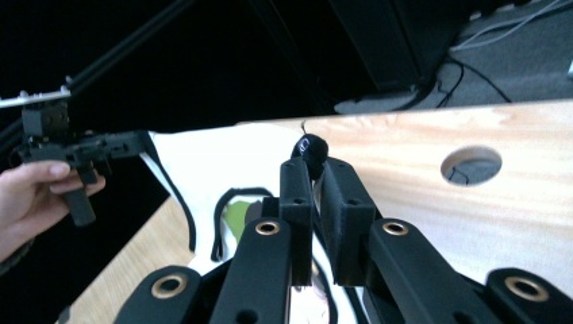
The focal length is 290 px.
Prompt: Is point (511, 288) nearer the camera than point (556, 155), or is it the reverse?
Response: Point (511, 288)

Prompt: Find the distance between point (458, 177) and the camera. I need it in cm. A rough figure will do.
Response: About 28cm

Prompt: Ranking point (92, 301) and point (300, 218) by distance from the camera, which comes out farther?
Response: Point (92, 301)

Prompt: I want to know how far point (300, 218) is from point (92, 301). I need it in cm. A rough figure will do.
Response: About 60cm

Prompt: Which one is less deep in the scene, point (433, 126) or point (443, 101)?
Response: Point (433, 126)

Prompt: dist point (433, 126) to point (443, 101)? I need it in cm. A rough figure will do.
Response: About 127cm

